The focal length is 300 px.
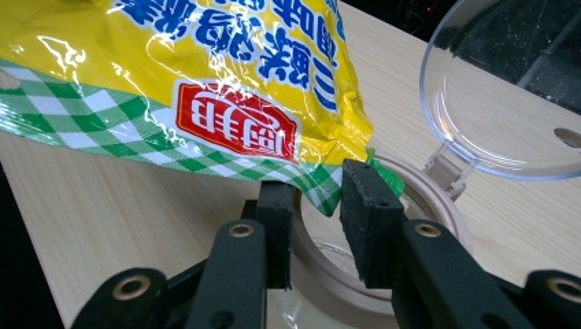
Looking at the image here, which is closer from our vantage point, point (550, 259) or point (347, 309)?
point (347, 309)

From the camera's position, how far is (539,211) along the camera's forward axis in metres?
0.273

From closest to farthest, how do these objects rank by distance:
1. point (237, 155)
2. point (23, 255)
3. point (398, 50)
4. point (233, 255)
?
point (233, 255), point (237, 155), point (23, 255), point (398, 50)

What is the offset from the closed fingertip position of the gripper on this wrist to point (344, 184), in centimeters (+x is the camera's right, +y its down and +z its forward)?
(0.8, 0.0, -2.0)

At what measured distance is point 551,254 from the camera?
241 mm

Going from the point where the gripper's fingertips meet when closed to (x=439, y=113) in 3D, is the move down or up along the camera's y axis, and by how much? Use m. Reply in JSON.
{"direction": "up", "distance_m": 0.030}

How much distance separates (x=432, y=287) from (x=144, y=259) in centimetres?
18.0

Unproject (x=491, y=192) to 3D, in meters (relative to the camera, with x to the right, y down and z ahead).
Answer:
(0.192, 0.027, 0.281)

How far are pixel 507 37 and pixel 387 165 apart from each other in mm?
71

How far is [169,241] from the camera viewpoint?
19.7cm

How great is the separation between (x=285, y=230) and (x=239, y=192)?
0.535 ft

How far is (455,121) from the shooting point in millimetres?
138

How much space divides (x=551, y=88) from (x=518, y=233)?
0.186 meters

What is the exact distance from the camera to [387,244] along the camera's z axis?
7.5cm

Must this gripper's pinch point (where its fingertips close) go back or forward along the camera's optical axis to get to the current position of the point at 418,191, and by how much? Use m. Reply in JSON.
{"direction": "forward", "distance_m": 0.026}

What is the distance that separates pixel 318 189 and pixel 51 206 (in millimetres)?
205

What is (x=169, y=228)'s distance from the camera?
0.669ft

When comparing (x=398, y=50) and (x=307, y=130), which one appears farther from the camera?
(x=398, y=50)

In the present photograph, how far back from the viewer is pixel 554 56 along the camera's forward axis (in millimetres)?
114

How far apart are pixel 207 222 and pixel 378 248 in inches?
6.28

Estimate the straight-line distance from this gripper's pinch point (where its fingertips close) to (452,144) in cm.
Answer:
7.1

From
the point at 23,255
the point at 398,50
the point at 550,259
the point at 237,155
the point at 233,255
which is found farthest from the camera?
the point at 398,50

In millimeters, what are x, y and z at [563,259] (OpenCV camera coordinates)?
(221, 77, 239)

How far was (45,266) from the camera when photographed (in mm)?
174

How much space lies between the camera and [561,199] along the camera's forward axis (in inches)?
11.44

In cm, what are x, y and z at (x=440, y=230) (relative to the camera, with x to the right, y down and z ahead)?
(3.6, 1.6, 7.0)
